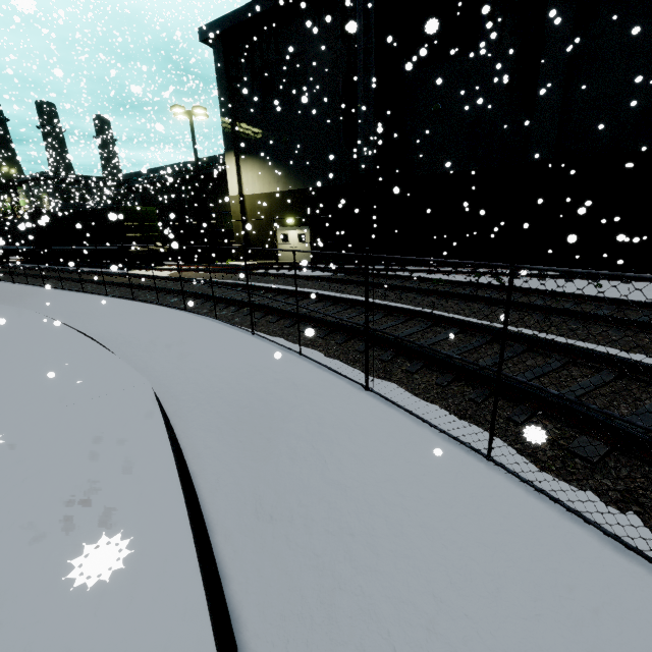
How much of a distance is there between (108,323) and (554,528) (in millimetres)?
11096

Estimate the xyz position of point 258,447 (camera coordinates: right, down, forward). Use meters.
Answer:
(-0.90, 1.62, 4.34)

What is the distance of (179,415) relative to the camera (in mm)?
4953

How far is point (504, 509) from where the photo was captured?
2916 millimetres

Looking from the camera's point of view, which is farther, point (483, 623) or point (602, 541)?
point (602, 541)

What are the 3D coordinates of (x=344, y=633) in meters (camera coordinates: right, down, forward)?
(0.13, 2.05, 2.18)

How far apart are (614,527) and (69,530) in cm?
450

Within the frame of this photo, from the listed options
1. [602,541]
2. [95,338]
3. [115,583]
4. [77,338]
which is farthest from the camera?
[95,338]

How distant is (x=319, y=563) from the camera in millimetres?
2650

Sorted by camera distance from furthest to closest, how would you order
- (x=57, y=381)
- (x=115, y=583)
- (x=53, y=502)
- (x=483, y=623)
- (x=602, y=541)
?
(x=57, y=381) → (x=53, y=502) → (x=602, y=541) → (x=115, y=583) → (x=483, y=623)

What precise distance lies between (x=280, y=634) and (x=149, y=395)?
361cm

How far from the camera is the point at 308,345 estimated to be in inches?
281

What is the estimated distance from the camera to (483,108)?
1628cm

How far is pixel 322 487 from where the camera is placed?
3318 mm

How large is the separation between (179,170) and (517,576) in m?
49.1

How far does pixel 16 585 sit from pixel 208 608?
1400mm

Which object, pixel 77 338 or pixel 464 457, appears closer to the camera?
pixel 464 457

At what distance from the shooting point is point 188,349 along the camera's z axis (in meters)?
7.21

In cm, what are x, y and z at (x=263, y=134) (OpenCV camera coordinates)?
(-443, -1351, 2306)

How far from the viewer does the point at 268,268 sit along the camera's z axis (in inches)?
722

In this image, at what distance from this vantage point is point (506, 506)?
2.94 meters

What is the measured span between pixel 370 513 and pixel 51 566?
8.09ft

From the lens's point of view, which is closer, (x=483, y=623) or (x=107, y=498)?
(x=483, y=623)
